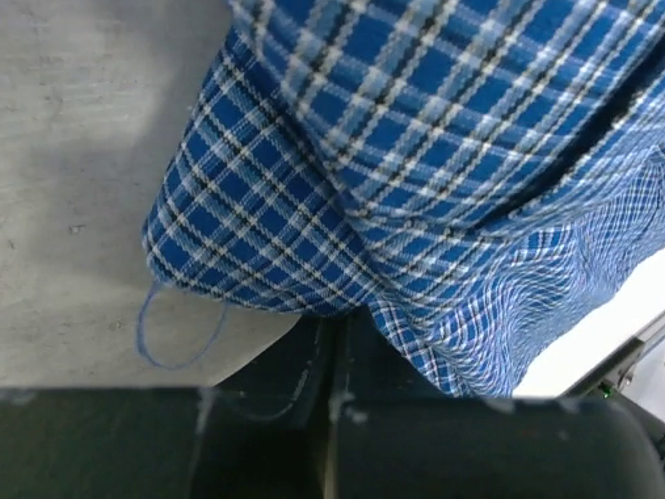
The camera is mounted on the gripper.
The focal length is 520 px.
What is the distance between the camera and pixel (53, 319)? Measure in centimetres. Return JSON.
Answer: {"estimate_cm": 10.5}
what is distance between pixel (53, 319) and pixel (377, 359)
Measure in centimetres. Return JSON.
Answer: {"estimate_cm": 6.5}
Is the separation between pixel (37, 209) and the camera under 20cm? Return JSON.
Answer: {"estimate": true}
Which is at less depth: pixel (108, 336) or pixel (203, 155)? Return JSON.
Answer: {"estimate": "pixel (203, 155)"}
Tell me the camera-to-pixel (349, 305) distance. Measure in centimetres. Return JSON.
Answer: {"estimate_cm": 11.0}
